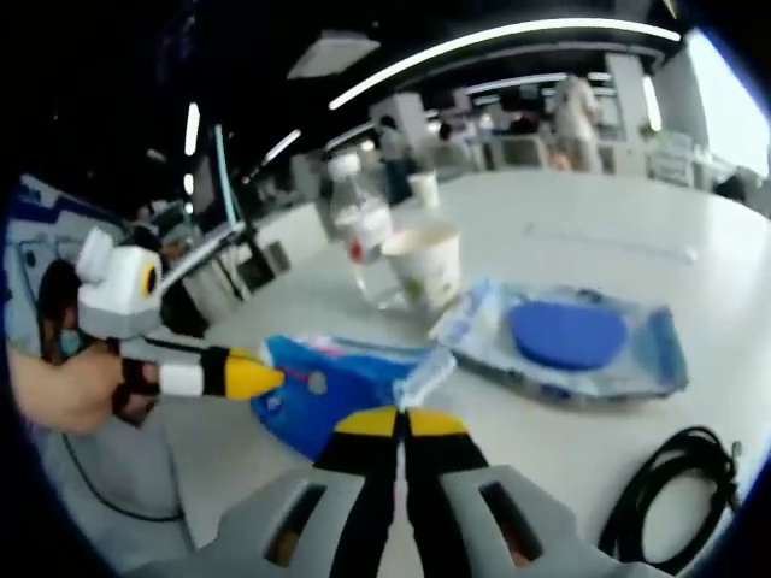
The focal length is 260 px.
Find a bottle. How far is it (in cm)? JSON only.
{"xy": [359, 211], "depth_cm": 24.2}
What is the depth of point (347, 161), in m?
0.23
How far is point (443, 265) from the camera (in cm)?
22.2
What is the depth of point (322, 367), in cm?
16.3
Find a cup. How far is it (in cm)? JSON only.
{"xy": [422, 253], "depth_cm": 21.1}
